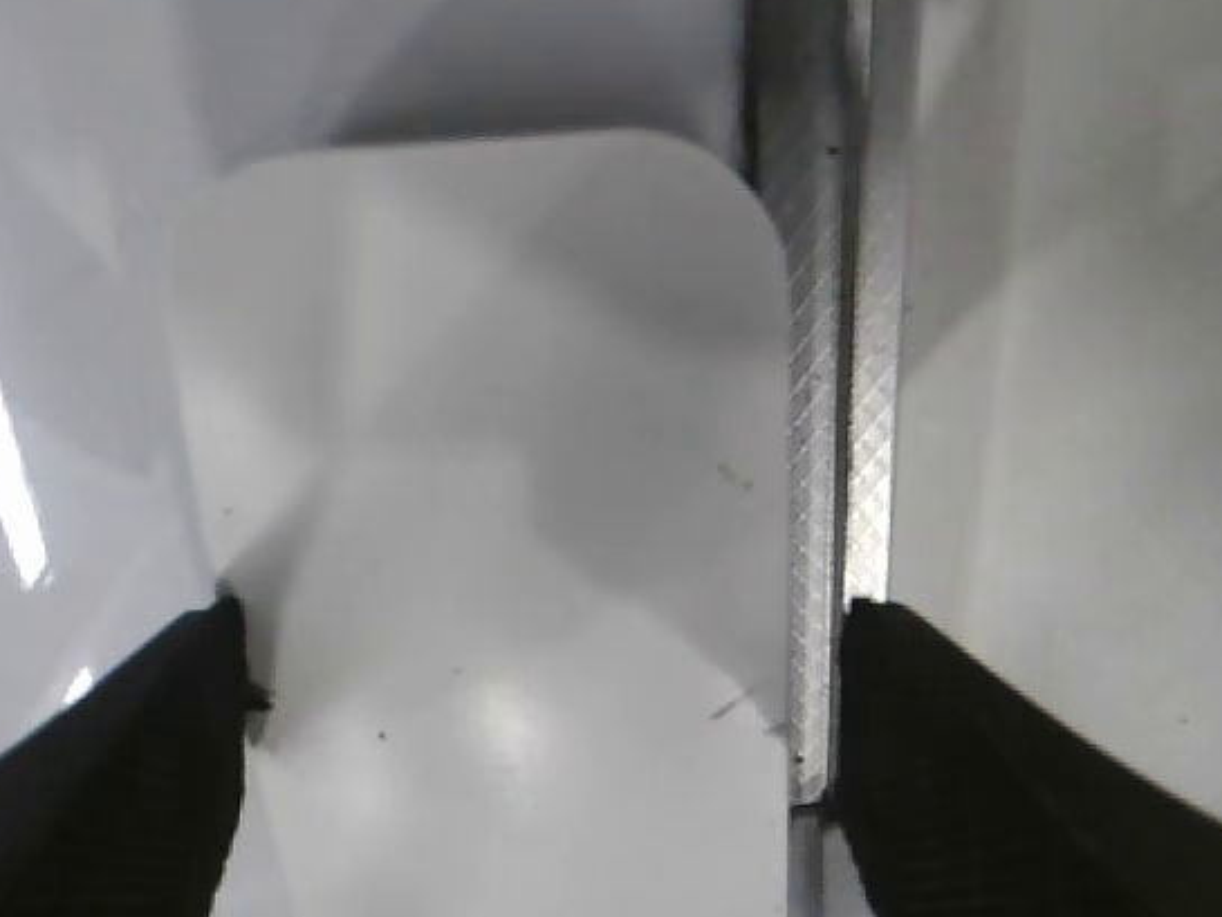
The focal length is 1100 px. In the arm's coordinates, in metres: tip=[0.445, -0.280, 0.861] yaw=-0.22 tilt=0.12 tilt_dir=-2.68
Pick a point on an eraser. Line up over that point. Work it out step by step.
Eraser: at (494, 510)
Going straight down, the gripper lands at: (537, 641)
Offset right in the image ≈ -0.006 m
Offset up in the image ≈ 0.016 m
Image right, in the arm's axes = (cos(yaw), sin(yaw)) = (cos(-0.22), sin(-0.22)) = (0.976, -0.218)
Image up, in the arm's axes = (-sin(yaw), cos(yaw)) = (0.218, 0.976)
Move = offset right × image right + offset up × image up = -0.006 × (0.976, -0.218) + 0.016 × (0.218, 0.976) = (-0.002, 0.017) m
New position = tip + move = (0.445, -0.280) + (-0.002, 0.017) = (0.443, -0.263) m
Length of the move = √((-0.002)² + 0.017²) = 0.017 m
Lined up before moving (within 0.02 m)? 0.017 < 0.02, so yes
